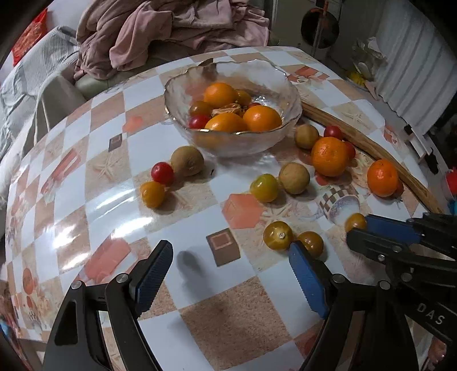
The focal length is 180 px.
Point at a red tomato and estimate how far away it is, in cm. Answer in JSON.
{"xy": [162, 174], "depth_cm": 13.7}
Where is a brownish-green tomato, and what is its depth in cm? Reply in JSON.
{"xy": [278, 235], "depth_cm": 11.4}
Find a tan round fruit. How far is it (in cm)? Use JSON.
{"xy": [294, 175], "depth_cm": 12.9}
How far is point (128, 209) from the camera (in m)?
0.140
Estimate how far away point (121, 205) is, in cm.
14.2
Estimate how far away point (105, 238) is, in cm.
12.9
